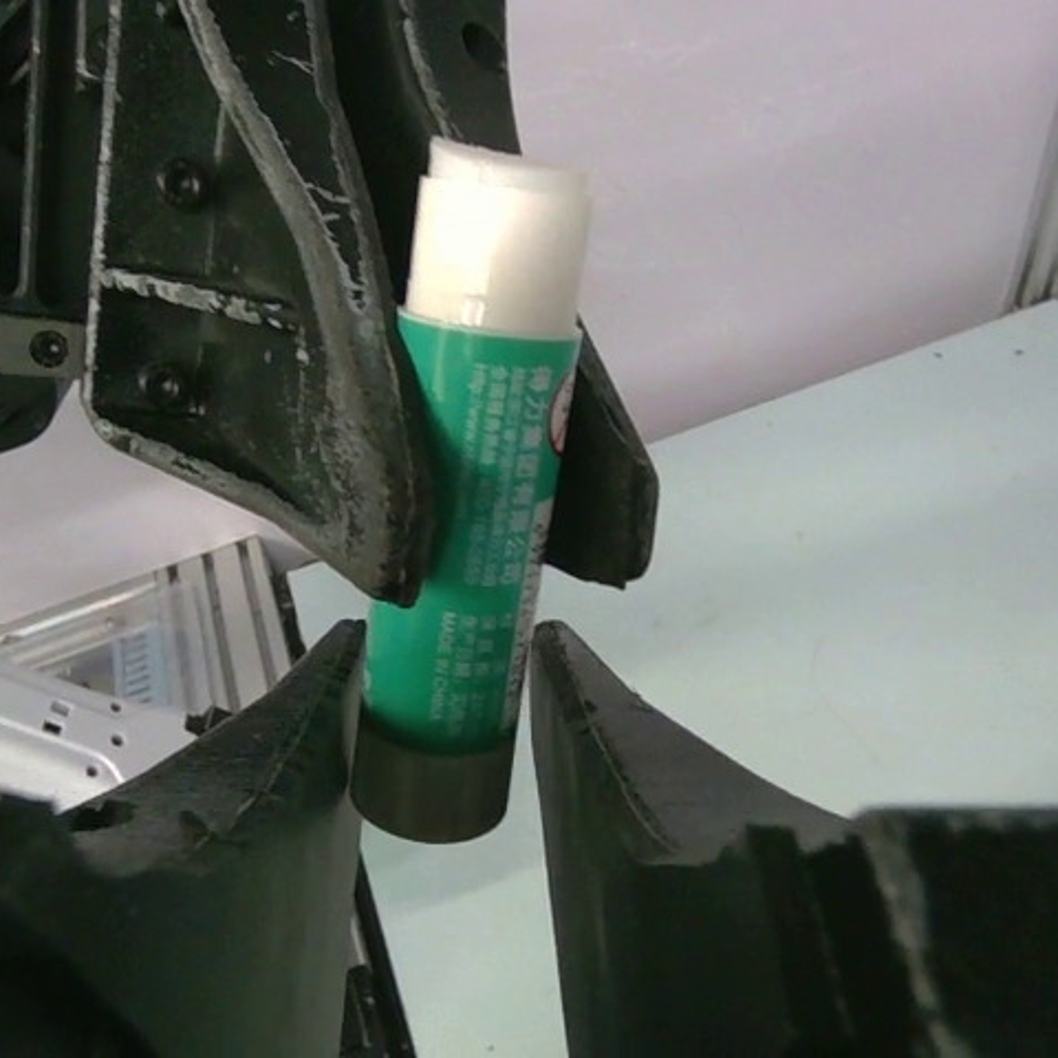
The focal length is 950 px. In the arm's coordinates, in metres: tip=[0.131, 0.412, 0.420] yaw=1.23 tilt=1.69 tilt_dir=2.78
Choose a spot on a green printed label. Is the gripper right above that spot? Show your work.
Green printed label: pixel (446, 649)
Spot straight below the gripper: (447, 642)
Offset right in the picture ≈ 0.008 m
Offset up in the picture ≈ -0.032 m
Picture right, in the arm's axes = (cos(yaw), sin(yaw)) = (cos(1.23), sin(1.23)) = (0.334, 0.942)
Picture up, in the arm's axes = (-sin(yaw), cos(yaw)) = (-0.942, 0.334)
Move = offset right * picture right + offset up * picture up = 0.008 * (0.334, 0.942) + (-0.032) * (-0.942, 0.334) = (0.033, -0.003) m
Goal = tip + move = (0.131, 0.412) + (0.033, -0.003) = (0.164, 0.409) m
Length of the move = sqrt(0.033^2 + (-0.003)^2) = 0.033 m
Lined up (within 0.02 m)? 0.033 >= 0.02, so no
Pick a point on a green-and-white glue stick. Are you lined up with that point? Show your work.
Green-and-white glue stick: pixel (503, 208)
Spot straight below the gripper: (447, 642)
Offset right in the picture ≈ 0.021 m
Offset up in the picture ≈ -0.013 m (measured parallel to the ground, though from here the point appears above the landing spot)
Picture right, in the arm's axes = (cos(yaw), sin(yaw)) = (cos(1.23), sin(1.23)) = (0.334, 0.942)
Picture up, in the arm's axes = (-sin(yaw), cos(yaw)) = (-0.942, 0.334)
Move = offset right * picture right + offset up * picture up = 0.021 * (0.334, 0.942) + (-0.013) * (-0.942, 0.334) = (0.019, 0.015) m
Goal = tip + move = (0.131, 0.412) + (0.019, 0.015) = (0.150, 0.427) m
Length of the move = sqrt(0.019^2 + 0.015^2) = 0.024 m
Lined up (within 0.02 m)? 0.024 >= 0.02, so no
